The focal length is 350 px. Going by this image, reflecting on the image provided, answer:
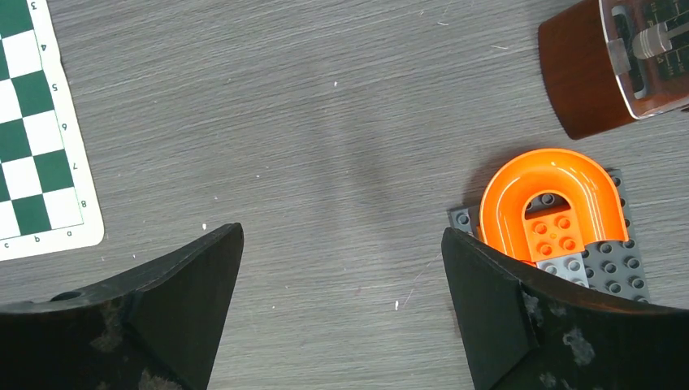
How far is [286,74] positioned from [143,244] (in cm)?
21.0

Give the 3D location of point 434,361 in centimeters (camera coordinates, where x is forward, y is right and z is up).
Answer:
(30.6, 7.7, -14.5)

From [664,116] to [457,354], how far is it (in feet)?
0.808

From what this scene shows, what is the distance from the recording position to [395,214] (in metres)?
0.297

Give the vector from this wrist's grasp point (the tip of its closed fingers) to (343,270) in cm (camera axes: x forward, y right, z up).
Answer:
(15.9, 0.0, -4.8)

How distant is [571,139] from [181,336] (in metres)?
0.294

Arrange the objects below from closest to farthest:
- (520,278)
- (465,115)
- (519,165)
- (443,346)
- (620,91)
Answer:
(520,278), (620,91), (519,165), (465,115), (443,346)

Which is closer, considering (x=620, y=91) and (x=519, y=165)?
(x=620, y=91)

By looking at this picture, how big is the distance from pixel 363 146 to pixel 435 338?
17.7 cm

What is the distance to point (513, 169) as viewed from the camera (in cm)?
25.2

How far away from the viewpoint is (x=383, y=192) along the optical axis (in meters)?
0.296

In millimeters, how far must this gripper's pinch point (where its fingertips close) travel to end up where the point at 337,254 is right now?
162

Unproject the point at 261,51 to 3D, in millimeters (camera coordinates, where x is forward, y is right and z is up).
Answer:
(298, -73, 123)

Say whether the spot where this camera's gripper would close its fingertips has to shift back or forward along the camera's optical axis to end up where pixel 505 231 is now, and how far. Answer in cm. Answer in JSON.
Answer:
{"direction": "forward", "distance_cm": 10.9}

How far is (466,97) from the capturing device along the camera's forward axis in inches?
10.99

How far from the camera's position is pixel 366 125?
0.292 m

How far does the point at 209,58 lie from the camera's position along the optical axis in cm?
30.5

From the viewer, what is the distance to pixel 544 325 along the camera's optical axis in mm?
74

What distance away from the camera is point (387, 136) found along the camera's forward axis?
0.955 feet

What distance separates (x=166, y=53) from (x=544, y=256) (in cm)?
35.3

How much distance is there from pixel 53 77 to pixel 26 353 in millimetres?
378

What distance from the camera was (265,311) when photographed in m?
0.323

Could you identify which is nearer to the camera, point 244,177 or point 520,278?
point 520,278

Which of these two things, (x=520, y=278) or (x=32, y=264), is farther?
(x=32, y=264)

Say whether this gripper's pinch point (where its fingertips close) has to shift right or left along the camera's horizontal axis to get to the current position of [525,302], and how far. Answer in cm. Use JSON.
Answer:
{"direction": "right", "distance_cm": 4.5}

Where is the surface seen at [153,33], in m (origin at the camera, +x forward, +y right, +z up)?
(0.309, -0.171, 0.144)

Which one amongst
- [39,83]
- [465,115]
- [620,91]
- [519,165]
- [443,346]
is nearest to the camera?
[620,91]
